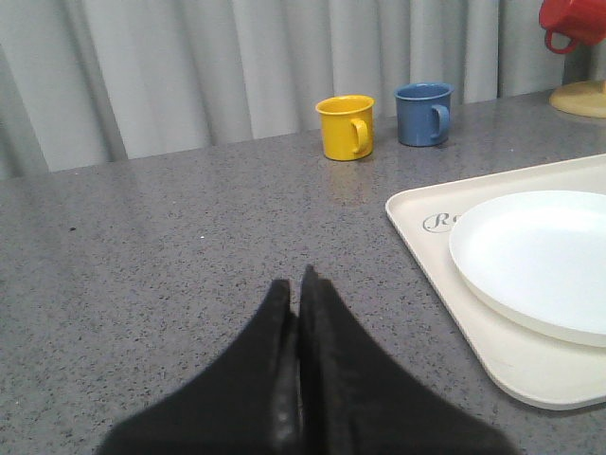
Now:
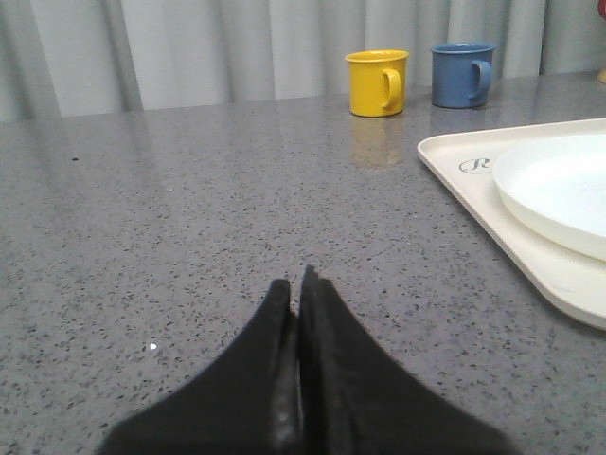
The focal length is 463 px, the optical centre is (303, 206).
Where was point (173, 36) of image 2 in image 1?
[152, 89]
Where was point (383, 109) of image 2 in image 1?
[354, 154]
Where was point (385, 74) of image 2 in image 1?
[353, 125]
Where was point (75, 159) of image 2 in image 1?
[72, 229]
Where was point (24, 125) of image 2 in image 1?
[14, 183]
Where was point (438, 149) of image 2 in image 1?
[404, 205]
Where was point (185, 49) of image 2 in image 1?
[163, 100]
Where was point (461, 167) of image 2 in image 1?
[424, 224]
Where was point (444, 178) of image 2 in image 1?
[409, 245]
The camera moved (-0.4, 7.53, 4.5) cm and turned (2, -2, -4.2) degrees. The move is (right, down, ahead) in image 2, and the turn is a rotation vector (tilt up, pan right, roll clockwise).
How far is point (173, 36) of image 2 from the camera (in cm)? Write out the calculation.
In image 1: (152, 89)
Lens distortion: small
Without the rotation = (152, 89) rotated by (-2, 2, 4.2) degrees = (179, 97)
Parallax in y = 97 - 36 = 61 px
Pixels from centre = 97 - 206 = -109 px
Depth = (focal length * move down - pixels from centre * move ahead) / parallax = (463 * 7.53 - (-109) * 4.5) / 61 = (3486.39 - (-490.5)) / 61 = 3976.89 / 61 = 65.2 cm
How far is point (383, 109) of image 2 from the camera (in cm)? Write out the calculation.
In image 1: (354, 154)
Lens distortion: small
Without the rotation = (354, 154) rotated by (-2, 2, 4.2) degrees = (373, 175)
Parallax in y = 175 - 109 = 66 px
Pixels from centre = 175 - 206 = -31 px
Depth = (focal length * move down - pixels from centre * move ahead) / parallax = (463 * 7.53 - (-31) * 4.5) / 66 = (3486.39 - (-139.5)) / 66 = 3625.89 / 66 = 54.9 cm
